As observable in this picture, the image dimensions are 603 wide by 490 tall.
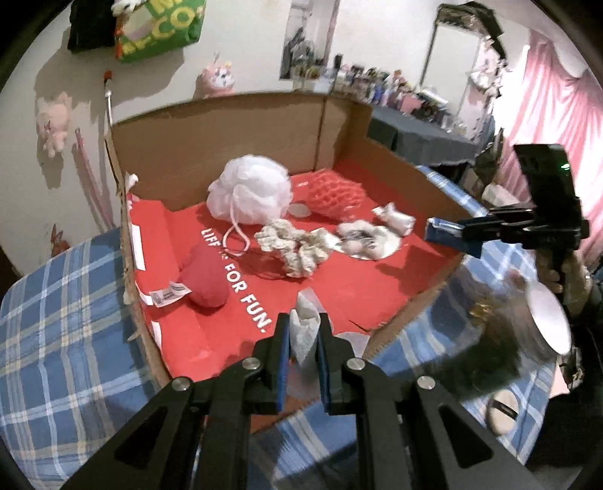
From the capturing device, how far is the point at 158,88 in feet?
2.03

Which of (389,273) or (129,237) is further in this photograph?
(389,273)

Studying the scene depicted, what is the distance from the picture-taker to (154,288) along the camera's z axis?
15.7 cm

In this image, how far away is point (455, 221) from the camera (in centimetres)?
26.4

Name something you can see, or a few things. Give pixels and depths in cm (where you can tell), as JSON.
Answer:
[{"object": "cream scrunchie", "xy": [292, 245], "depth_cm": 21.0}, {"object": "open cardboard box", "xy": [234, 140], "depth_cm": 24.9}, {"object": "white bath pouf", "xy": [251, 192], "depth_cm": 22.5}, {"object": "red mesh sponge", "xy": [337, 192]}, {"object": "metal lid", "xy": [543, 324]}, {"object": "red plush", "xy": [205, 281], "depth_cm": 17.0}]

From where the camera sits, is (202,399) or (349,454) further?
(349,454)

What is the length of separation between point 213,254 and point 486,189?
233.0cm

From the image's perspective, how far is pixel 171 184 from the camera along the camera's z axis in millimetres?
236

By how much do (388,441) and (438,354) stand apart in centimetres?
18.9

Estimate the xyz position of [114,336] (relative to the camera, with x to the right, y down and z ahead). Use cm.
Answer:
(-17.1, 6.8, 15.1)

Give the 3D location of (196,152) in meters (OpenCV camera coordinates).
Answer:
(-0.124, -0.128, 0.229)

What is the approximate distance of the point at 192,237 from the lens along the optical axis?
24.0cm

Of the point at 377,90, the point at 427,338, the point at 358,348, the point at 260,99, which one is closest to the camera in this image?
the point at 358,348

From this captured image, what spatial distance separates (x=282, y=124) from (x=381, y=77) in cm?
129.8

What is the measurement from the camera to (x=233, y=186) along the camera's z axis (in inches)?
8.96

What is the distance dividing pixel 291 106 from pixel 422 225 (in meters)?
0.25

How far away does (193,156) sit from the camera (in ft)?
0.76

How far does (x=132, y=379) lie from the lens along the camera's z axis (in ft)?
0.44
